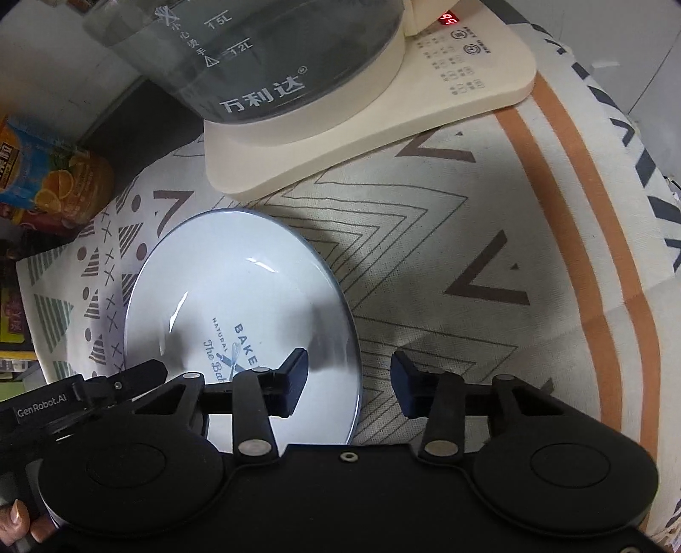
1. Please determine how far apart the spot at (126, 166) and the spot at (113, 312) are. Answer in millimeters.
Approx. 141mm
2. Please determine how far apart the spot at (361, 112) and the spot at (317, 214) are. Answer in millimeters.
Approx. 63mm
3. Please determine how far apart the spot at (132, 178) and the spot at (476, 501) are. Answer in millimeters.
Approx. 327mm
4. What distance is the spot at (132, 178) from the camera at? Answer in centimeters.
Approx. 23.7cm
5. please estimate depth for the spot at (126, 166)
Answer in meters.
Approx. 0.242m
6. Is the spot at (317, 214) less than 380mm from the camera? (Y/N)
Y
